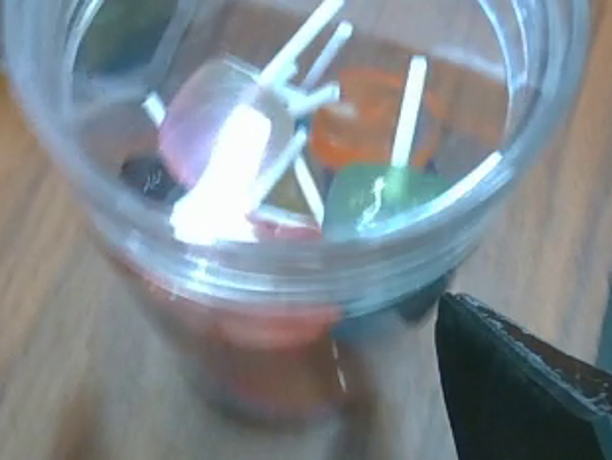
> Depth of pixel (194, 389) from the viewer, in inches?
roughly 7.5 inches
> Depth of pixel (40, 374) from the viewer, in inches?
roughly 7.5 inches
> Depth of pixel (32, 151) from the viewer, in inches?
roughly 8.4 inches
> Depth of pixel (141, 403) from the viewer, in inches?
roughly 7.4 inches
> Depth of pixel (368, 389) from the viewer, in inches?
roughly 7.5 inches
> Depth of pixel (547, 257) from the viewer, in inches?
roughly 8.1 inches
